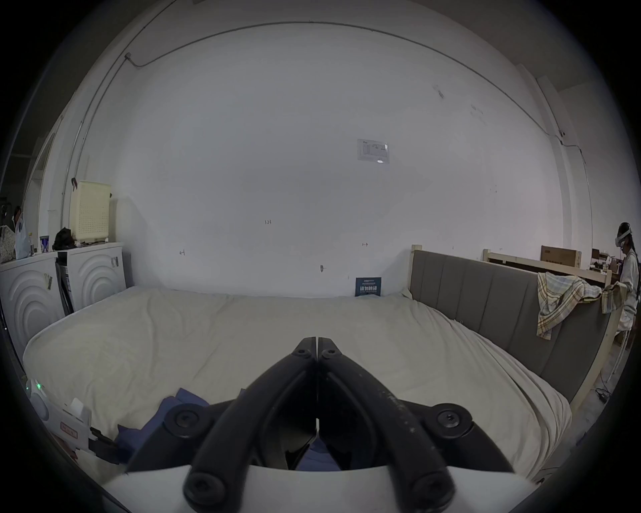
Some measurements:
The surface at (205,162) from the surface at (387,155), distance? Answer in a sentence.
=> My estimate is 1.242 meters.
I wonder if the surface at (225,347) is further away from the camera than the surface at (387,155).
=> No.
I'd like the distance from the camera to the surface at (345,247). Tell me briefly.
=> Approximately 1.173 meters.
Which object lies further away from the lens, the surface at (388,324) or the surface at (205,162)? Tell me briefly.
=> the surface at (205,162)
